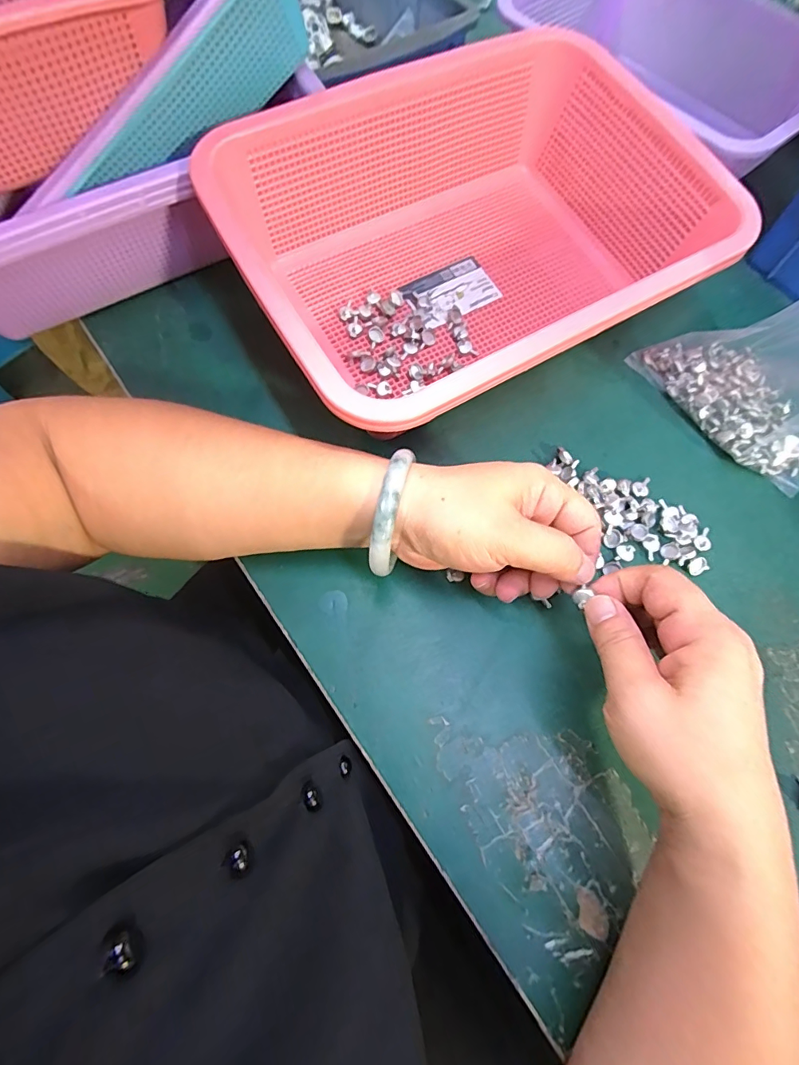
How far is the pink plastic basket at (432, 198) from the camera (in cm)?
31.4
